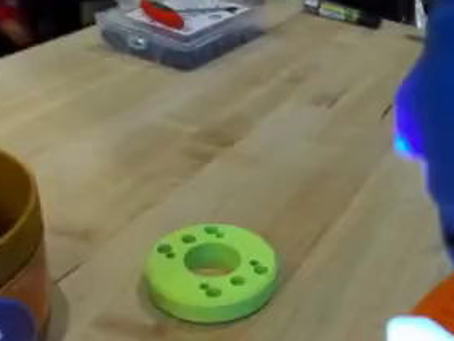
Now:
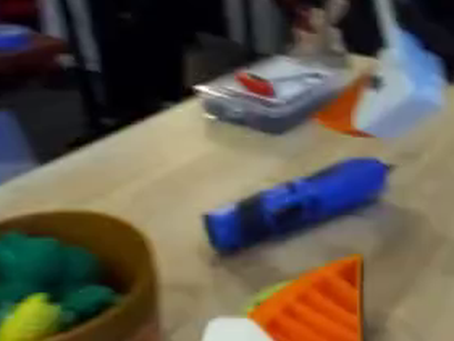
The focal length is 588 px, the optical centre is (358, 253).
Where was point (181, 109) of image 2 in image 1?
[75, 38]
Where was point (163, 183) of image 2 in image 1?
[52, 117]
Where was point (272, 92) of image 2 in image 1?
[180, 24]
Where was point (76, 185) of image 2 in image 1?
out of view
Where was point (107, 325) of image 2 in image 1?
out of view
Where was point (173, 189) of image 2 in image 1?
[64, 124]
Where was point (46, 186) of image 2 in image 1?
out of view
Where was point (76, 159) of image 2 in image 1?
out of view
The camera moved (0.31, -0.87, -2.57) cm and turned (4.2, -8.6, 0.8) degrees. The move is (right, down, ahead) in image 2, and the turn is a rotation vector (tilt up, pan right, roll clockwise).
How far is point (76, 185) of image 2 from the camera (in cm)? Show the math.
Match in image 1: out of view, so can't triangulate
Estimated depth ≈ 62.9 cm
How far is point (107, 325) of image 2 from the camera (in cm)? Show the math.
Match in image 1: out of view, so can't triangulate
Estimated depth ≈ 30.8 cm
